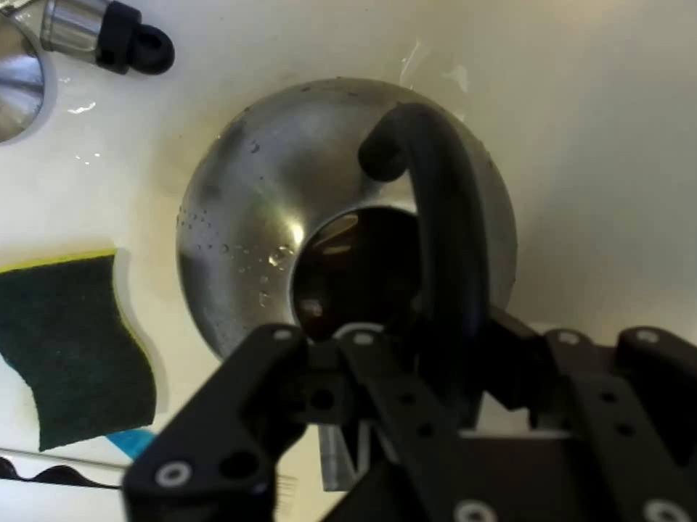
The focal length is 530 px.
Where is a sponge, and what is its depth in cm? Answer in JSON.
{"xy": [64, 339], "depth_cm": 31.9}
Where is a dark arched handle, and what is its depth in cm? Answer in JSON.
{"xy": [455, 287], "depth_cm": 13.4}
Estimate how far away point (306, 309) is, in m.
0.242
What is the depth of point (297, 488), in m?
0.104
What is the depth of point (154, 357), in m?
0.358
